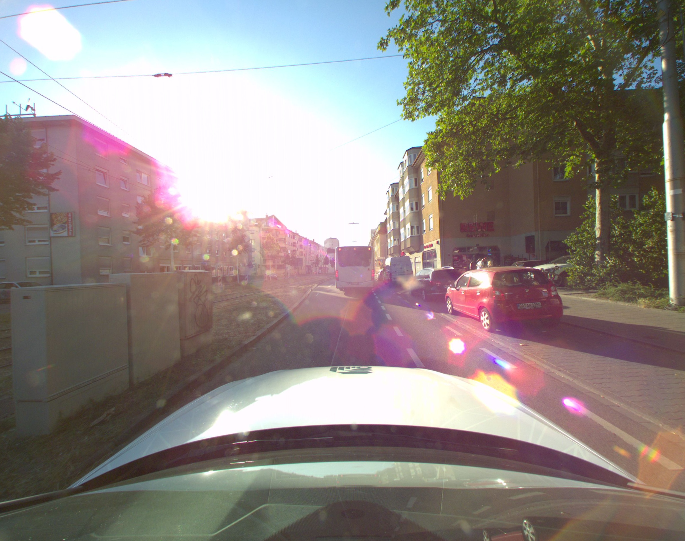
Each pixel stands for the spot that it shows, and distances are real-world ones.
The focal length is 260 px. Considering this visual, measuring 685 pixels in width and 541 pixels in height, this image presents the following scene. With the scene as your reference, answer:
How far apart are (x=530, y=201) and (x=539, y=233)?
269 centimetres

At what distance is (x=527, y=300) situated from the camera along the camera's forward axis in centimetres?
565

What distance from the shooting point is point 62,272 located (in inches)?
853

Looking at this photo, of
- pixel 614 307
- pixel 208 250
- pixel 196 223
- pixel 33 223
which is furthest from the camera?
pixel 208 250

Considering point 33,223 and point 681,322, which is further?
point 33,223

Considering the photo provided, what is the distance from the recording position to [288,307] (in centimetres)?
1023

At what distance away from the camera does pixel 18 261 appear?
2176 centimetres

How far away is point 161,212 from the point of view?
60.9 ft

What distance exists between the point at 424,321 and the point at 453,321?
0.82m

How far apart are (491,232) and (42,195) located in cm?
2813

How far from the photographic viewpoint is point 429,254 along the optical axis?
1156 inches

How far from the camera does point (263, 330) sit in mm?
6183

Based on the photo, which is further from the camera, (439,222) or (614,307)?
(439,222)

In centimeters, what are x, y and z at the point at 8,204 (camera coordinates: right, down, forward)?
(-1281, -242, 968)

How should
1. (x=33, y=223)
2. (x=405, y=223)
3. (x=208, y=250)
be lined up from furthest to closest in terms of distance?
1. (x=208, y=250)
2. (x=405, y=223)
3. (x=33, y=223)

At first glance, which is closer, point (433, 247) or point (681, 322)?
point (681, 322)

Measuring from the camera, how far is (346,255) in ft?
53.5

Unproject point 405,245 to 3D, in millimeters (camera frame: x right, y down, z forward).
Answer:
(7637, -3072, 33907)

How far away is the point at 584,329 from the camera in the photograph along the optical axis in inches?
216

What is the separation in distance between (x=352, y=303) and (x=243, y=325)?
6063 mm

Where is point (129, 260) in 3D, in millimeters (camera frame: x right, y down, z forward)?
(-22396, -852, 26307)

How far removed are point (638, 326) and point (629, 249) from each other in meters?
9.47

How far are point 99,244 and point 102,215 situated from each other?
2.68 meters
